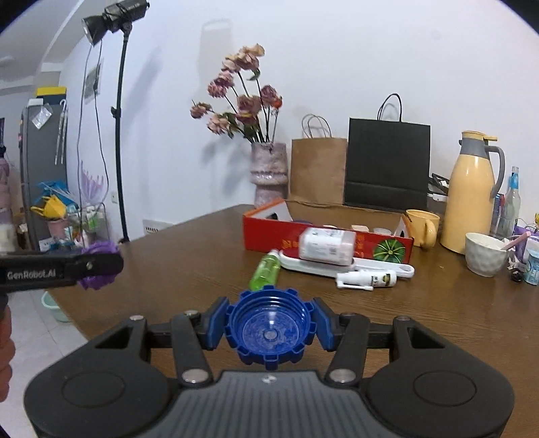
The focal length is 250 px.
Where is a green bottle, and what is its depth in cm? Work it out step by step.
Pixel: (266, 274)
Opposite edges: (257, 266), (277, 277)
Apparent span = √((277 - 257)² + (277 - 266)²) = 23 px
Real span ≈ 3.4 cm
Distance = focal length × real span / apparent span = 250 × 3.4 / 23 = 37.0 cm
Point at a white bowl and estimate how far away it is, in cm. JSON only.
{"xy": [485, 259], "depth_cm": 35.6}
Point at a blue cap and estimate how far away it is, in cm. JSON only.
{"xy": [270, 327], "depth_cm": 12.9}
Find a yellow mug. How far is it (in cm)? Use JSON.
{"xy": [425, 222], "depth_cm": 51.2}
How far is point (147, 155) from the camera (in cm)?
124.6
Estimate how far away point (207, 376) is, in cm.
5.6
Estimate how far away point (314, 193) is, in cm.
80.4
